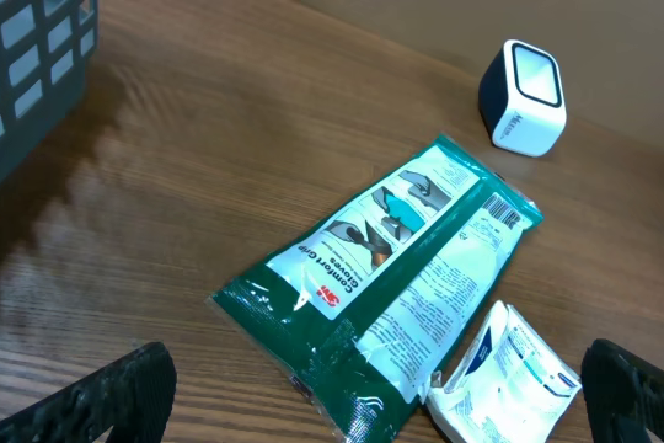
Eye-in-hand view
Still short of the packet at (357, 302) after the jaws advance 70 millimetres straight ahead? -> yes
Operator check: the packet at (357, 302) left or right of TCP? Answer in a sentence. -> Relative to the gripper, the packet at (357, 302) is on the left.
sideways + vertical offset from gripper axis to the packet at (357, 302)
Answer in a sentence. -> To line the gripper up with the packet at (357, 302) in its own frame, it should move 15 millimetres left and 94 millimetres down.
